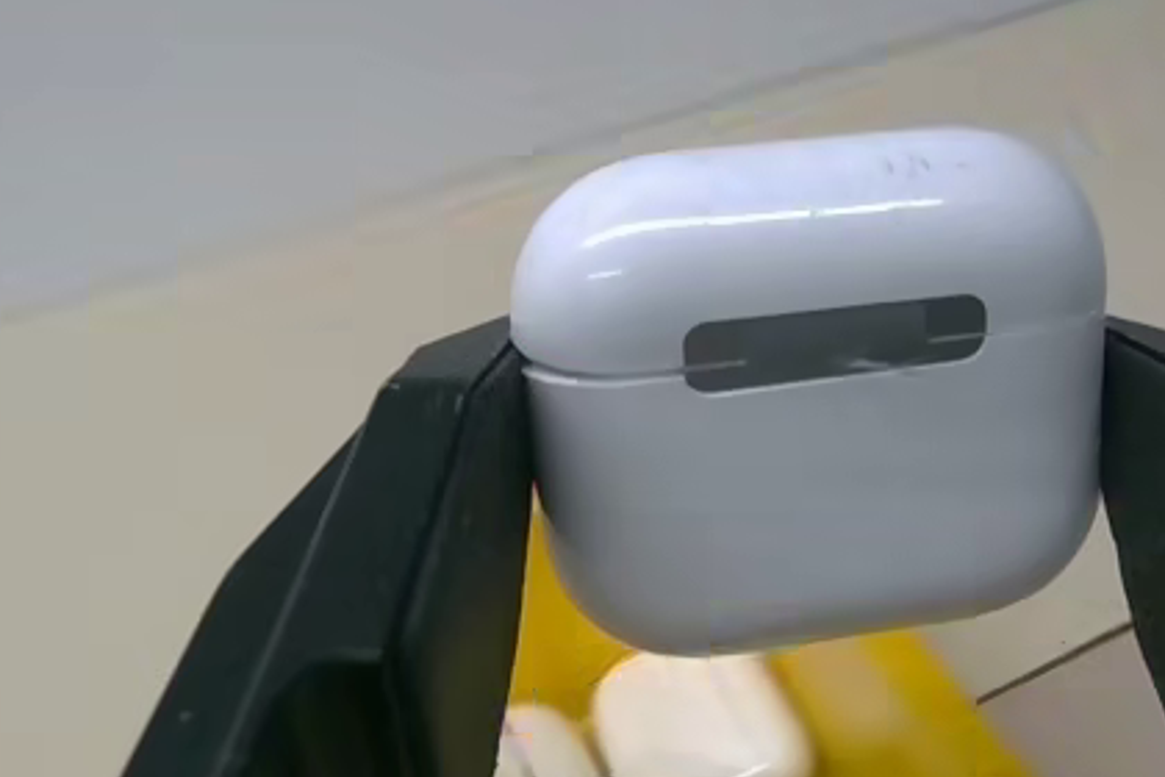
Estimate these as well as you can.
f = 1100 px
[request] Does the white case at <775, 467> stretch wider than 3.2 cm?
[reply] yes
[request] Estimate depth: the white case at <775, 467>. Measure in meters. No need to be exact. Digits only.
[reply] 0.09
